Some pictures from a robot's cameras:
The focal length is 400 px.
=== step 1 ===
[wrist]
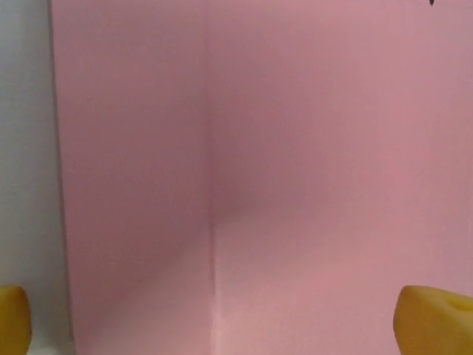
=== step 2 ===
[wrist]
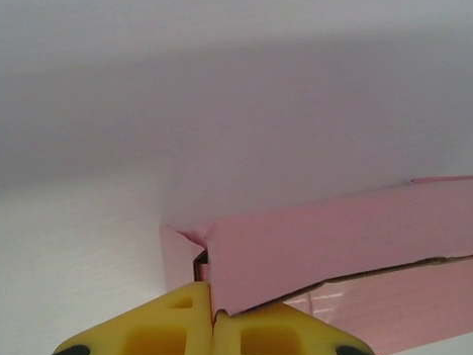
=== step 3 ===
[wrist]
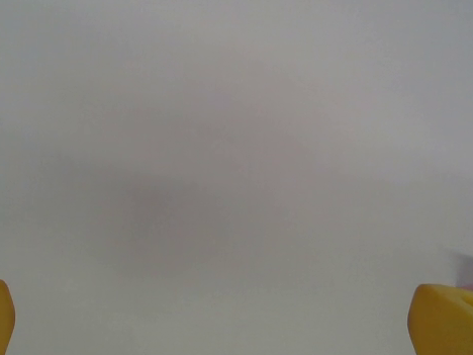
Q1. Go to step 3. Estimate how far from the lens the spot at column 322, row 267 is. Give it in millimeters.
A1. 260 mm or so.

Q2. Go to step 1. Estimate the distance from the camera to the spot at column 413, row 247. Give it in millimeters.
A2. Close to 185 mm.

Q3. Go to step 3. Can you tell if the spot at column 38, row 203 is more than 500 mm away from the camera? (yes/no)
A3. no

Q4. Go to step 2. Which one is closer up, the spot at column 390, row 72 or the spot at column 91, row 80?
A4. It looks like the spot at column 91, row 80 is nearer.

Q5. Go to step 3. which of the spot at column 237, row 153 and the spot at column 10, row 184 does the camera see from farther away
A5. The spot at column 237, row 153, by depth.

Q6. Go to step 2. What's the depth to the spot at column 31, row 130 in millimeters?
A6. Somewhere near 180 mm.

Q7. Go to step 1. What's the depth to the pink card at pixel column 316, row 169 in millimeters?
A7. Roughly 143 mm.

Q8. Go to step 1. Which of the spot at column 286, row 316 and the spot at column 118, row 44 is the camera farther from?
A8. The spot at column 286, row 316 sits farther back.

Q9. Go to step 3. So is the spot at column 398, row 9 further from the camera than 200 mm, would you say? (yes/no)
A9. yes

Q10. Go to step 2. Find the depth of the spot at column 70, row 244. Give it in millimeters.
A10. Maybe 187 mm.

